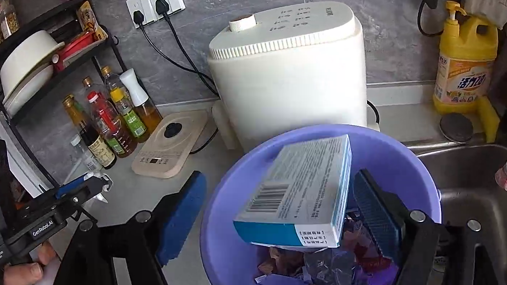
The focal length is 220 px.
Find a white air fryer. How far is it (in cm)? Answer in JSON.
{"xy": [287, 68], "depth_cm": 22.5}
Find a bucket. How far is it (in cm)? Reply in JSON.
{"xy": [231, 261], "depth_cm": 16.6}
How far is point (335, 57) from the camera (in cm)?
21.8
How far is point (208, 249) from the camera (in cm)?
14.8
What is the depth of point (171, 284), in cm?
24.7
